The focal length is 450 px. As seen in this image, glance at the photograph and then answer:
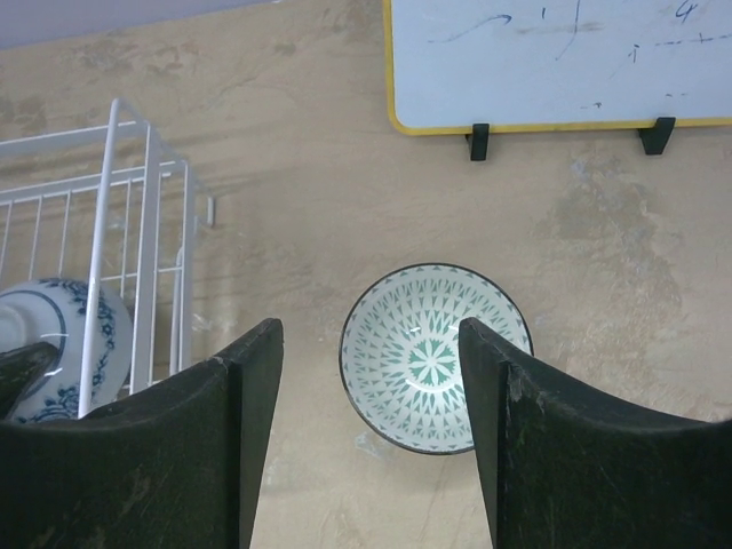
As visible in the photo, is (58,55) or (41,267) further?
(58,55)

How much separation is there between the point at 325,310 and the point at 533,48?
257mm

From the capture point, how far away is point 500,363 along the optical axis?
0.336ft

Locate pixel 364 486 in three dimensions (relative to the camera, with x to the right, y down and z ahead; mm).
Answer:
(-7, 149, 324)

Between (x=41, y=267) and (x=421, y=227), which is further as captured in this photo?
(x=41, y=267)

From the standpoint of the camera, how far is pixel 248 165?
41.6cm

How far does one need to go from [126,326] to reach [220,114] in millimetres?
228

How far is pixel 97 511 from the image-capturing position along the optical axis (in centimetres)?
5.6

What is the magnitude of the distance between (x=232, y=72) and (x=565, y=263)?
36.8cm

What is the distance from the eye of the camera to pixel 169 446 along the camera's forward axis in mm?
68

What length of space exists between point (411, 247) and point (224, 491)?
29.9 centimetres

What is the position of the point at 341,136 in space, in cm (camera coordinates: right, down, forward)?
(-3.0, -13.3, 41.5)

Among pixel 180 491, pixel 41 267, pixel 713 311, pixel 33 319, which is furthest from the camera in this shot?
pixel 41 267

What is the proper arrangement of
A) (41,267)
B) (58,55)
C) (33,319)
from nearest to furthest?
(33,319), (41,267), (58,55)

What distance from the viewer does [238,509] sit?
0.327ft

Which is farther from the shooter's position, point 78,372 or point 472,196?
point 472,196

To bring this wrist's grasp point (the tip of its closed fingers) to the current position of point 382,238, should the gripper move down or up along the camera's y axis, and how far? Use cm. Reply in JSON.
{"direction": "up", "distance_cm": 5.1}

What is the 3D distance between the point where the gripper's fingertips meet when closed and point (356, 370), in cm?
14.0

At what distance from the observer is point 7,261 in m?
0.410

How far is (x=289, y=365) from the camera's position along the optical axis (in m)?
0.356

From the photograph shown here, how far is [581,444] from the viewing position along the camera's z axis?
0.062 metres

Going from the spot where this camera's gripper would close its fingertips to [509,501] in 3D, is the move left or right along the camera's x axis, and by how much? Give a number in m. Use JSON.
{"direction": "right", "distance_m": 0.030}

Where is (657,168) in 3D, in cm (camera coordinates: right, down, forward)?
(23.9, -9.4, 37.5)

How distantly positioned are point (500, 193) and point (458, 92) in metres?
0.090

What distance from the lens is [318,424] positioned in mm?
340

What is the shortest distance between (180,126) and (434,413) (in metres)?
0.360

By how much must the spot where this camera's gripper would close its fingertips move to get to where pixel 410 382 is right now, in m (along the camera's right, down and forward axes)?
(0.026, 0.055, 0.163)
